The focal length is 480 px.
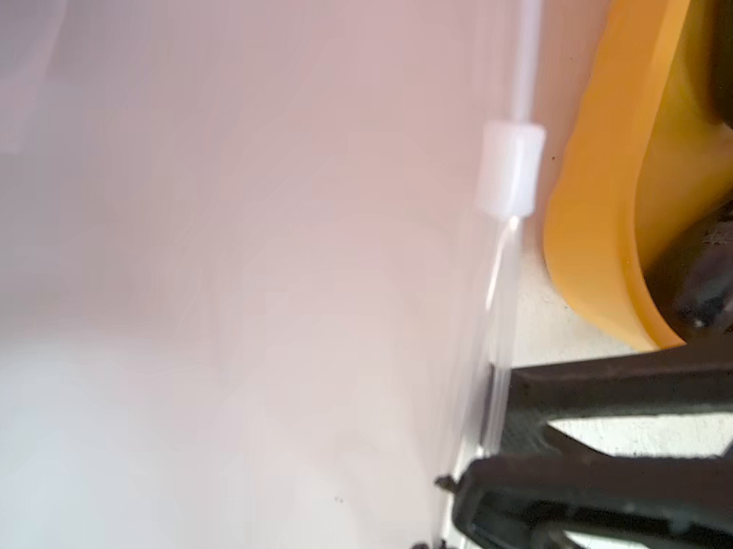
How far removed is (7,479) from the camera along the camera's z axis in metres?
0.164

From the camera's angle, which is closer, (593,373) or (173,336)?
(593,373)

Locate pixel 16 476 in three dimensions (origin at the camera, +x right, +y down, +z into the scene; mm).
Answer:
(-109, 61, 165)

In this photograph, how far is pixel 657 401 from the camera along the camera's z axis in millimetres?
83

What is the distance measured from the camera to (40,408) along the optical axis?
167mm

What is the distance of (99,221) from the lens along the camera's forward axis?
0.172m

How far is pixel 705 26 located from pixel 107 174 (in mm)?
281

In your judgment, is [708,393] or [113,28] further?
[113,28]

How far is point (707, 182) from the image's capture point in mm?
233

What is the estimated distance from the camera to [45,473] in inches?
6.55

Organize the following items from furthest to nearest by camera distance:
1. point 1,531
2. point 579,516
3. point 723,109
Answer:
point 723,109 → point 1,531 → point 579,516

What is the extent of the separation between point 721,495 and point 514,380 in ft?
0.131

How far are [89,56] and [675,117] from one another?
0.251 m

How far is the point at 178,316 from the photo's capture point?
0.577 feet

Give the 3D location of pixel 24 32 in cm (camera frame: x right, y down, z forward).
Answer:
(-10.5, -7.0, 17.0)

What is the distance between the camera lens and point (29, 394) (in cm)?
16.6

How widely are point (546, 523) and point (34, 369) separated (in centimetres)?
16.2

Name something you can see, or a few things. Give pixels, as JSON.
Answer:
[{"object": "clear plastic zip-top bag", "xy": [111, 326]}]
